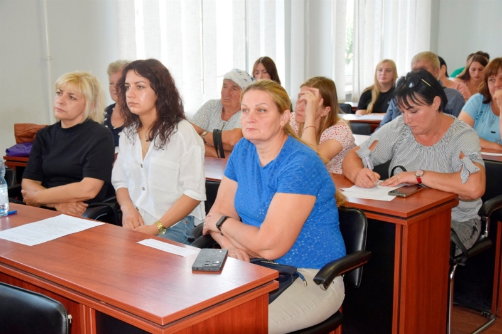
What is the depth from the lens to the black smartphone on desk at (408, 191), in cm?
234.4
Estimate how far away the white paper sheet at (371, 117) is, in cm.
549.2
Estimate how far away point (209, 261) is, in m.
1.525
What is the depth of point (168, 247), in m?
1.690
